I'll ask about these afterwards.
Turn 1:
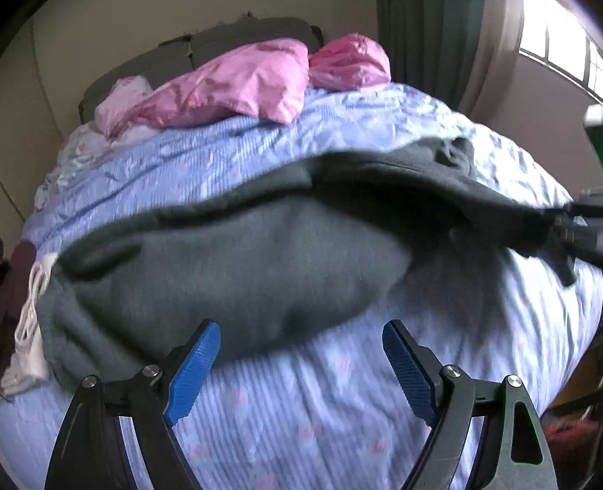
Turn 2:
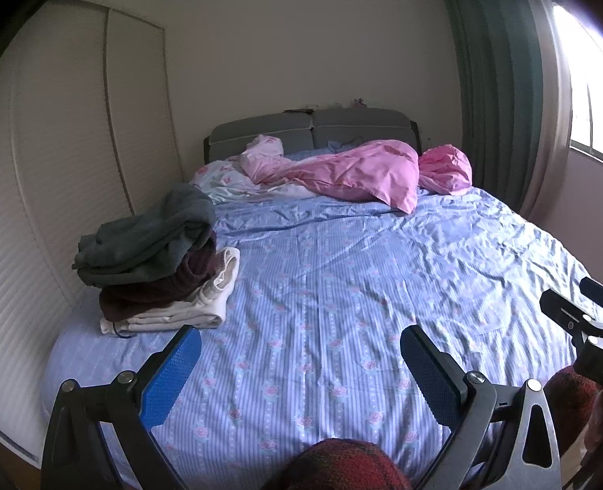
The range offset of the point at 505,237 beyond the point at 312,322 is 155 mm.
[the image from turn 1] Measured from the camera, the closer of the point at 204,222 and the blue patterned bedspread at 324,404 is the blue patterned bedspread at 324,404.
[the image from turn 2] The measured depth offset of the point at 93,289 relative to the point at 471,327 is 191 mm.
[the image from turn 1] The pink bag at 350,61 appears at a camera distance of 567 mm.
